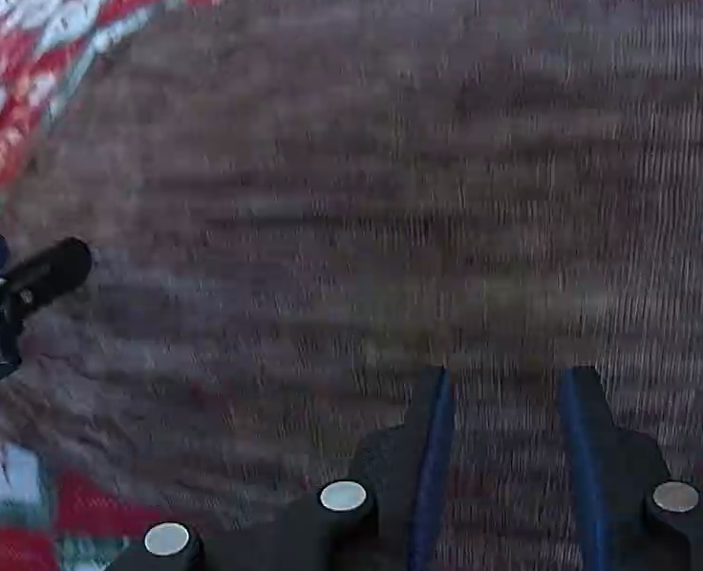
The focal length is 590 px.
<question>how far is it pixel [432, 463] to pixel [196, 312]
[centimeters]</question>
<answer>about 12.4 centimeters</answer>
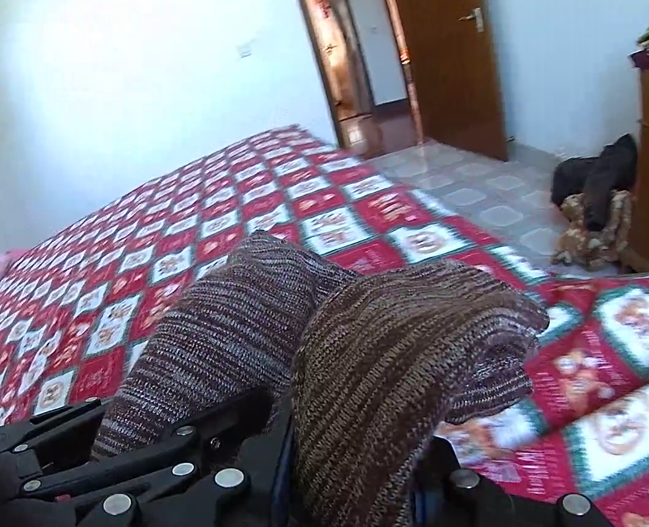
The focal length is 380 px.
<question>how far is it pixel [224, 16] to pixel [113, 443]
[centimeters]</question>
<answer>about 253.6 centimeters</answer>
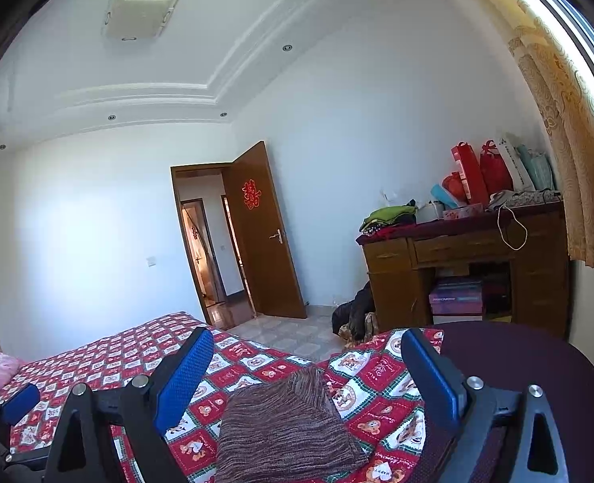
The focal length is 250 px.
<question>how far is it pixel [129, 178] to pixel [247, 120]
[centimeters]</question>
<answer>about 159.3 centimeters</answer>
